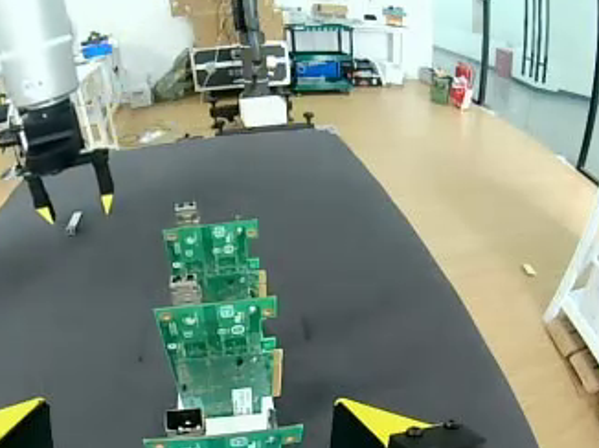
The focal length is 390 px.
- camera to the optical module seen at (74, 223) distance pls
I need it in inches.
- Roughly 20.1 inches.
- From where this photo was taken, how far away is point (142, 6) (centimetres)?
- Approximately 298.6 centimetres.
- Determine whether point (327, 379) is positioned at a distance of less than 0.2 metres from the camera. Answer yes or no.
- no
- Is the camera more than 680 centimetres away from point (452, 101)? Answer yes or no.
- no
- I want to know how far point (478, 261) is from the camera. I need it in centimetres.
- Its depth is about 164.9 centimetres.
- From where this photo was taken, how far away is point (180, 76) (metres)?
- The depth is 3.244 metres.
